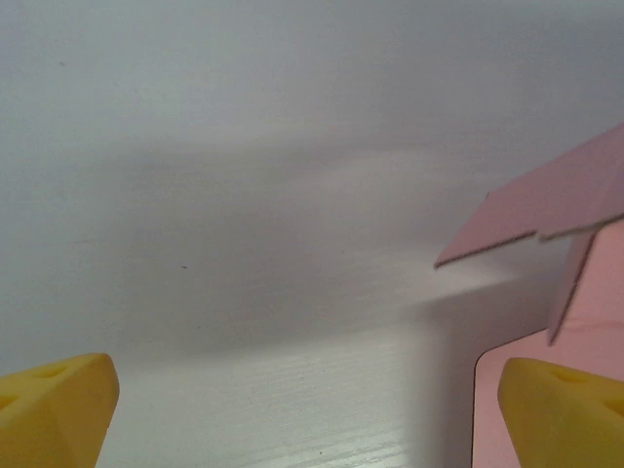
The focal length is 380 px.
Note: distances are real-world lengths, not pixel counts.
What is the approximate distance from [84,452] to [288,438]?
0.268 feet

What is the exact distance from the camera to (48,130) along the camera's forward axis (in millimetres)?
145

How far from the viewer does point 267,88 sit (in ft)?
0.536

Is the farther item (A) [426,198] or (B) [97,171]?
(A) [426,198]

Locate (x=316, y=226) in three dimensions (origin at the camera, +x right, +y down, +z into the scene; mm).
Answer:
(3, -3, 160)

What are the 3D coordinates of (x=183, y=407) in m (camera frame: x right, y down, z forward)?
(-0.046, 0.064, 0.141)

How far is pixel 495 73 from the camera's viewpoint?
18.7 centimetres

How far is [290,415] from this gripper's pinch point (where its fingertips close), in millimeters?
65

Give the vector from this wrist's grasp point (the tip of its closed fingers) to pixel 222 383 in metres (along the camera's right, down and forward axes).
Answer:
(-0.035, 0.022, 0.052)

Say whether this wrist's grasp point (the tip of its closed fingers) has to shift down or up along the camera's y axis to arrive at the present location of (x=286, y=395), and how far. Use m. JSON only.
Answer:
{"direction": "down", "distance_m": 0.028}

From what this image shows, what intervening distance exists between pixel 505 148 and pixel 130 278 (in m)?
0.177

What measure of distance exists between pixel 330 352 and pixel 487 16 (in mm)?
180

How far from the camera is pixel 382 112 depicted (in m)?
0.172

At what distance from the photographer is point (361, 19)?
17.6 cm

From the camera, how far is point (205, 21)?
0.530 ft

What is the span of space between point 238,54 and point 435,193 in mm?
106

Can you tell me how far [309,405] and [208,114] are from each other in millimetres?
124

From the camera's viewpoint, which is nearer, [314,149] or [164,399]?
[164,399]

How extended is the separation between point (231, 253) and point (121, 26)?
0.103m

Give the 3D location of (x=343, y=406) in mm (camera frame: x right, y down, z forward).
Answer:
(14, 68, 152)

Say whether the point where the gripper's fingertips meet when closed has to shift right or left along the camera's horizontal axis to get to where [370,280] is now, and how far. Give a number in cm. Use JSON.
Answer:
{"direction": "right", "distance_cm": 2.4}

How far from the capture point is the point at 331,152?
6.52 inches

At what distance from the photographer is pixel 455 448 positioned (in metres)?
0.158

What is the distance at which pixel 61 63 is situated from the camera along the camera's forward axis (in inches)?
5.85
